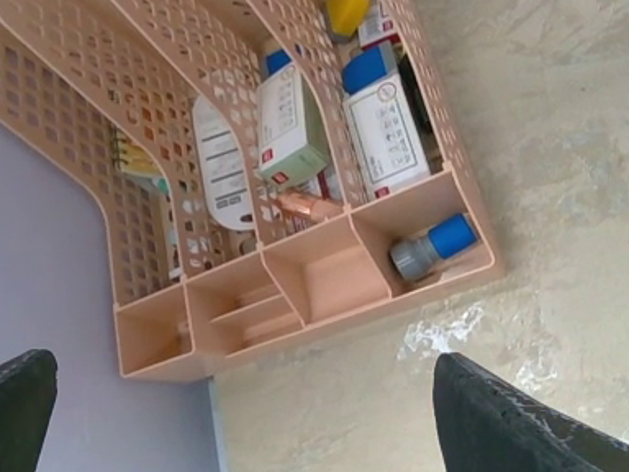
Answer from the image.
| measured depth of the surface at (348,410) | 538 mm. |
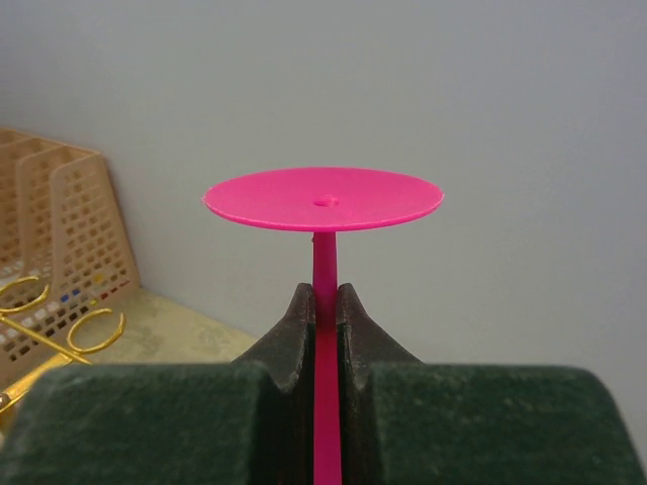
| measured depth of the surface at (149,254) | 727 mm. |
